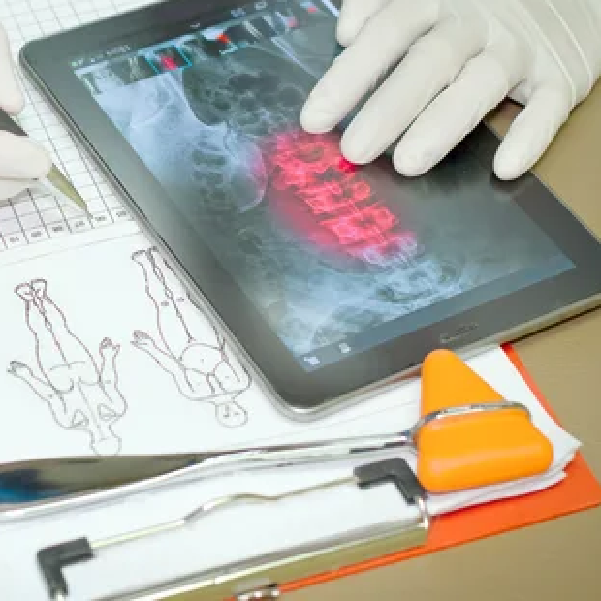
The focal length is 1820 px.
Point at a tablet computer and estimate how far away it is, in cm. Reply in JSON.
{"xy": [299, 198], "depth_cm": 59.3}
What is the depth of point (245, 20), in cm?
64.5
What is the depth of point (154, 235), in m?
0.58
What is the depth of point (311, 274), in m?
0.57
